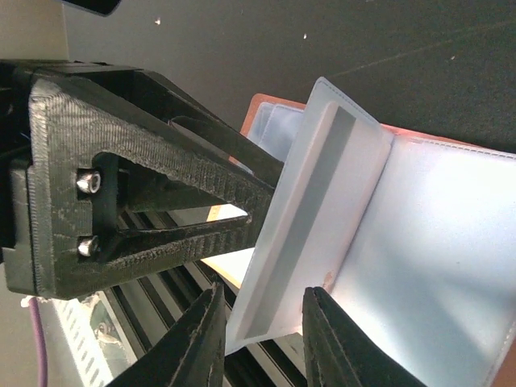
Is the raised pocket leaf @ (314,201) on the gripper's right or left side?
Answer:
right
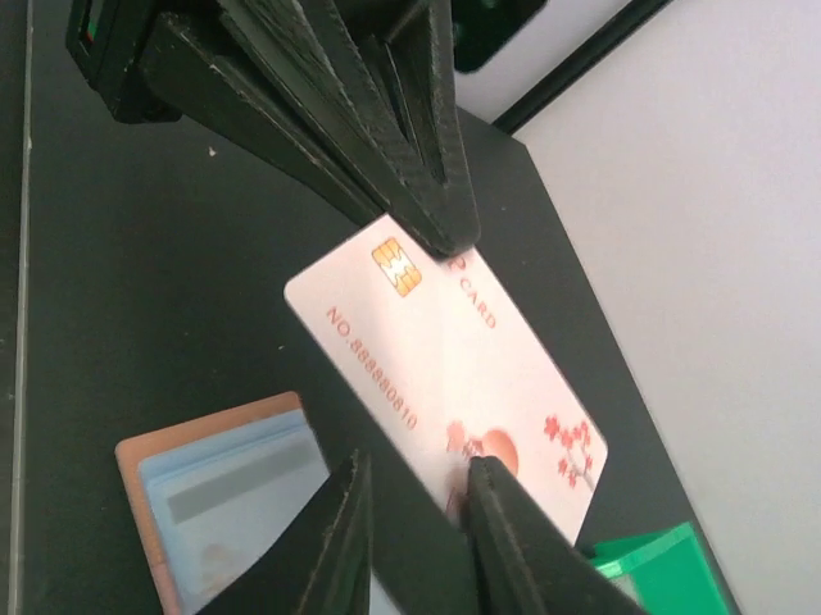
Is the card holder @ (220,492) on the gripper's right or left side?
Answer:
left
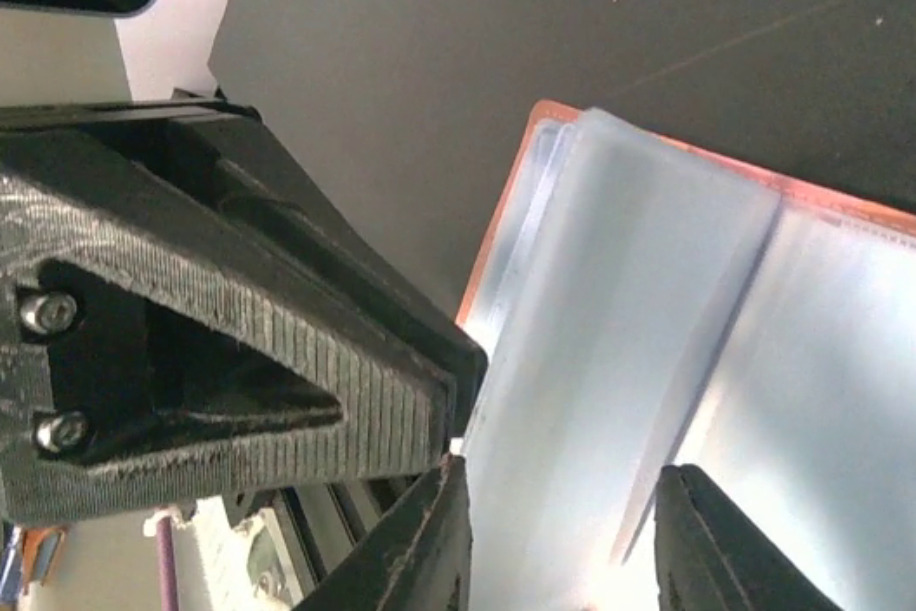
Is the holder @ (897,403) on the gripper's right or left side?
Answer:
right
